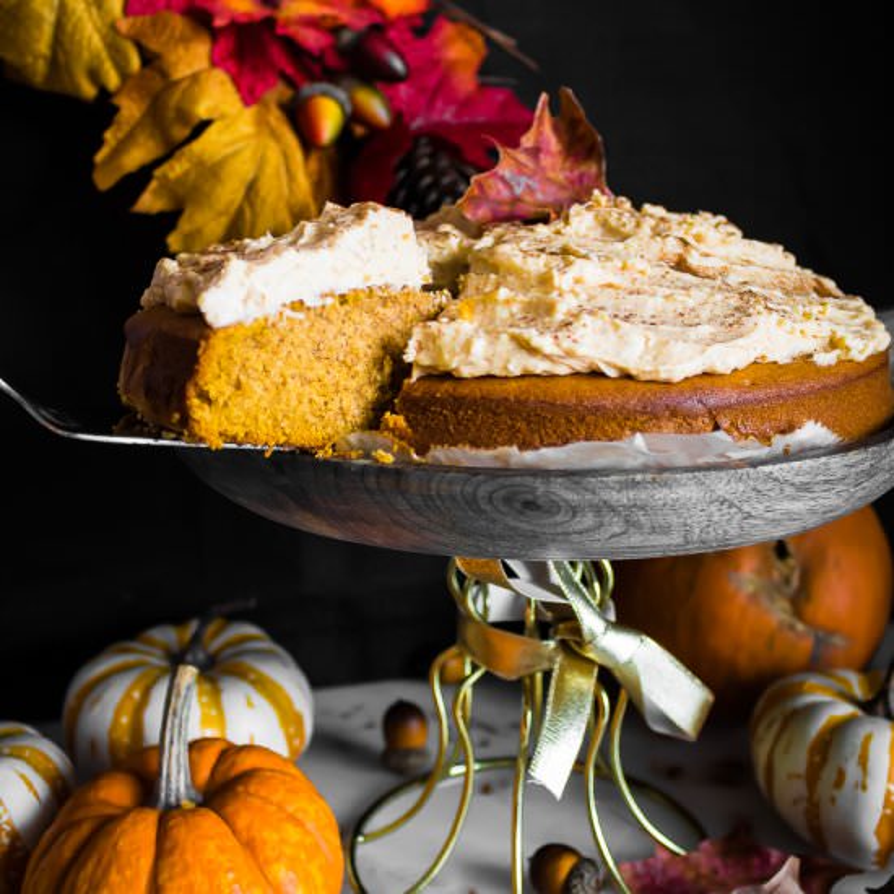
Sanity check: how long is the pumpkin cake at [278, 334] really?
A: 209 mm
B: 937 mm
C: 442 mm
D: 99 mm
D
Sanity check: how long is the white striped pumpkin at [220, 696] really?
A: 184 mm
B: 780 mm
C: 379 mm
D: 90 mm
D
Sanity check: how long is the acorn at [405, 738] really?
29 mm.
